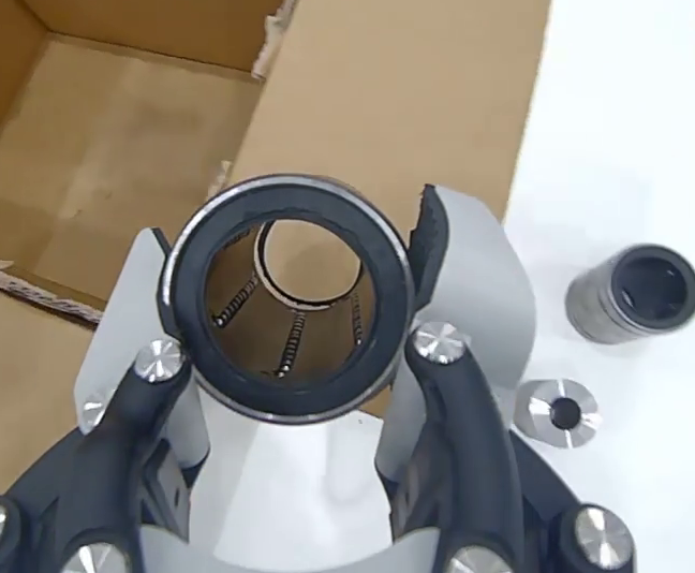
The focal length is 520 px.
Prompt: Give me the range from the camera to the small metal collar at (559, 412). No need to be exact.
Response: around 31 cm

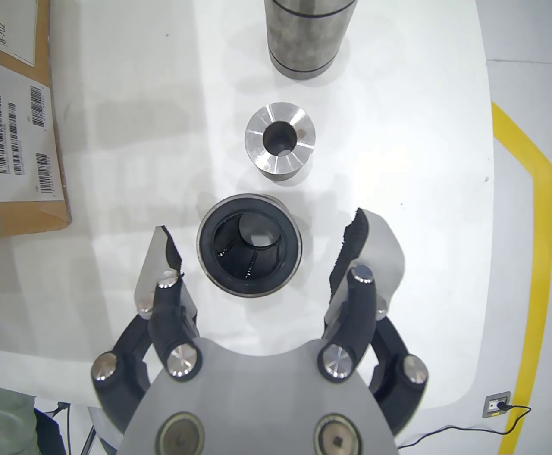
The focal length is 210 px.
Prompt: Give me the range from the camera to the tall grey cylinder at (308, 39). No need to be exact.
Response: around 11 cm

